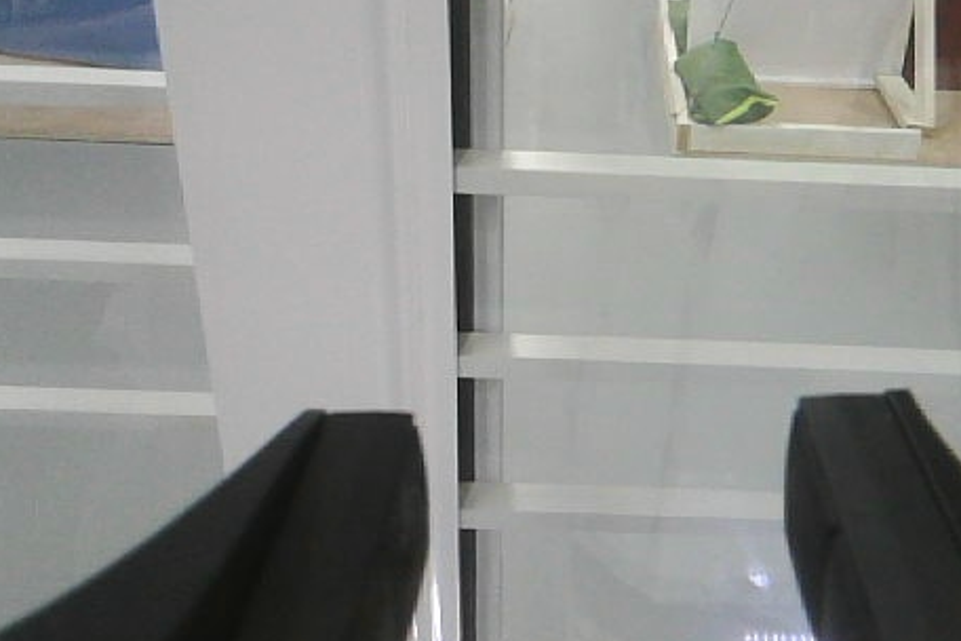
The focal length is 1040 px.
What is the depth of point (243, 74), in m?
0.297
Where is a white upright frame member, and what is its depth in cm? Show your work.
Location: (296, 81)
Endpoints: (192, 249), (451, 241)
Apparent span = sqrt((451 - 192)**2 + (249 - 241)**2) = 259 px
Real span ~ 7.9 cm
Distance = focal length * real span / apparent span = 1040 * 7.9 / 259 = 31.7 cm
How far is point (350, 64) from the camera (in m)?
0.295
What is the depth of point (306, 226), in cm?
31.5
